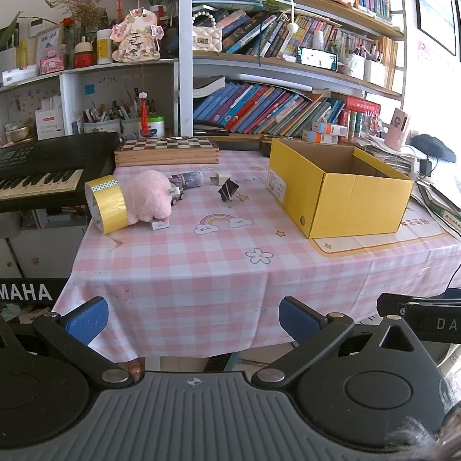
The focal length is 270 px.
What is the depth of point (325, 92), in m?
0.869
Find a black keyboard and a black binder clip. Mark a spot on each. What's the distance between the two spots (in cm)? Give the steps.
Black keyboard: pixel (4, 177), depth ≈ 60.8 cm
Black binder clip: pixel (229, 190), depth ≈ 49.4 cm
Difference across the image ≈ 61.4 cm
Depth difference = 60.8 − 49.4 = 11.4 cm
Straight-line distance = √(difference across the image² + depth difference²) = √(61.4² + 11.4²) = 62.4 cm
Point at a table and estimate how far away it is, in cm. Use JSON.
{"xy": [174, 270], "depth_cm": 34.7}
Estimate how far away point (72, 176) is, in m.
0.603
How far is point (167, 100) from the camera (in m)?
0.948
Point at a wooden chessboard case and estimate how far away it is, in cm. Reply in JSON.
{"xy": [167, 151], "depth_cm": 67.8}
